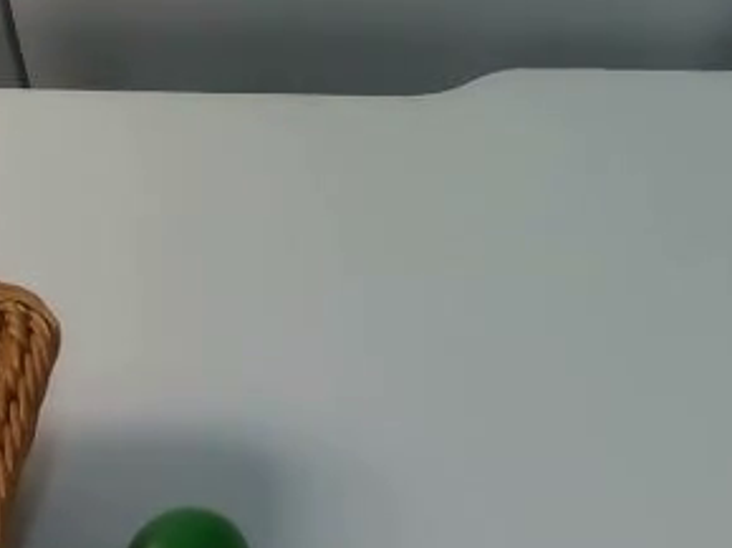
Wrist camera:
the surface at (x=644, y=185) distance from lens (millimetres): 713
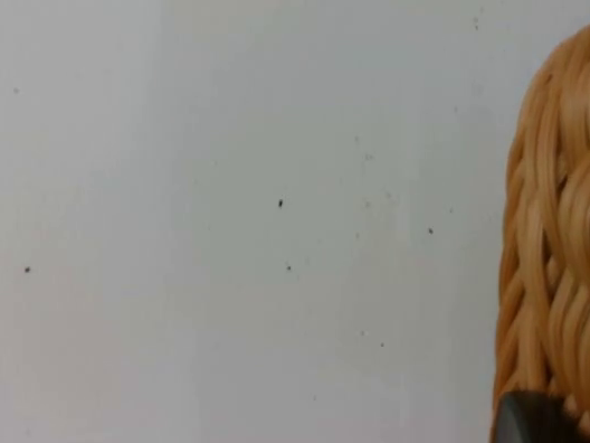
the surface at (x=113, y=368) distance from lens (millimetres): 140
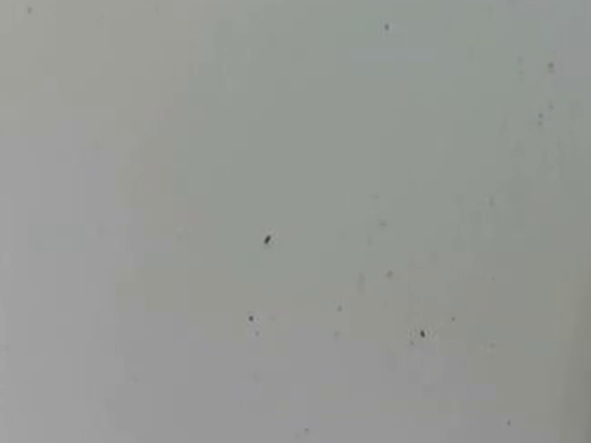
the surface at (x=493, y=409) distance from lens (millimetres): 220
